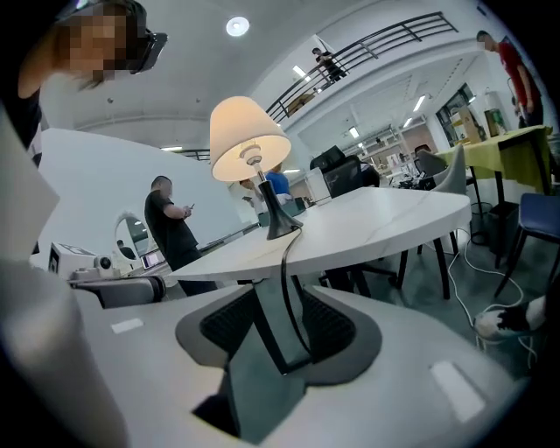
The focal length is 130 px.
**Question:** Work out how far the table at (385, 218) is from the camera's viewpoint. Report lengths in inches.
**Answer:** ~5.0 in

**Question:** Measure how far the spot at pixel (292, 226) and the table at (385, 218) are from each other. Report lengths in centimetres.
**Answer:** ~18.8 cm

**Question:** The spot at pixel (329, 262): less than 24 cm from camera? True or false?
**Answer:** True

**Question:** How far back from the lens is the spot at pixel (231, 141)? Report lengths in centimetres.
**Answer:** ~21.8 cm

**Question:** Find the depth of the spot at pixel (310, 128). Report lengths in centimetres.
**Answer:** ~276.6 cm

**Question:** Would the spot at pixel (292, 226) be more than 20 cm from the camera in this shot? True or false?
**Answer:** True

